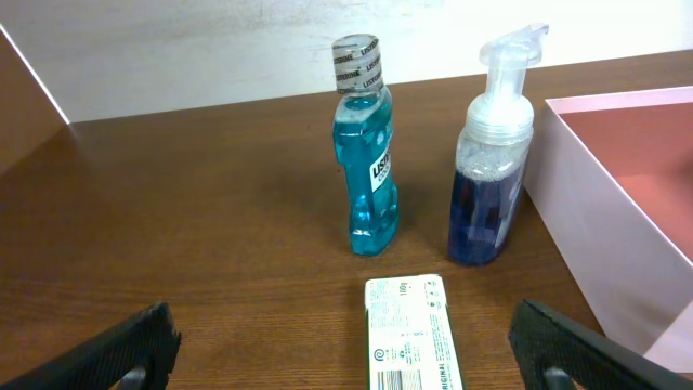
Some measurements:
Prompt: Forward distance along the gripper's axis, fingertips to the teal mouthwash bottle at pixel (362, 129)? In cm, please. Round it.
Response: 16 cm

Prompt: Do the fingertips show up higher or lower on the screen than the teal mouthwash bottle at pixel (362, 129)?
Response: lower

